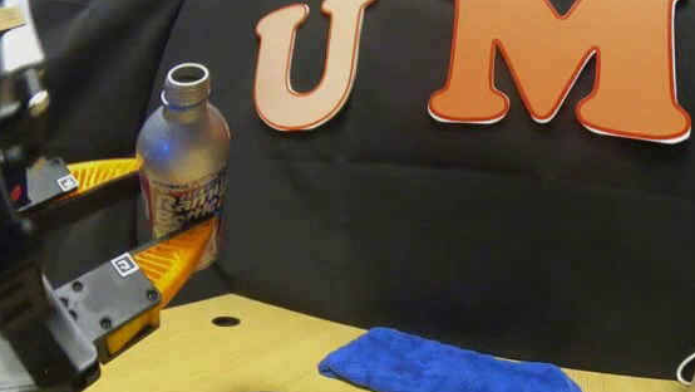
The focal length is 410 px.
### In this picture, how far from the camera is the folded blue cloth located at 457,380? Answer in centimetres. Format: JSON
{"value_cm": 45.2}

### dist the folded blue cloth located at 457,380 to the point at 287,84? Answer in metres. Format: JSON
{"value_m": 0.697}

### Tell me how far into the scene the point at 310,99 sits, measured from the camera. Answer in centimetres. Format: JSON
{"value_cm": 76.8}

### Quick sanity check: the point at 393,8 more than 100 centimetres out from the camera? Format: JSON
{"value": false}

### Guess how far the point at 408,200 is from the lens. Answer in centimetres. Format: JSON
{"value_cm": 63.0}

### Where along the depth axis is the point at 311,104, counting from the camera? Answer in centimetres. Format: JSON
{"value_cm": 76.3}

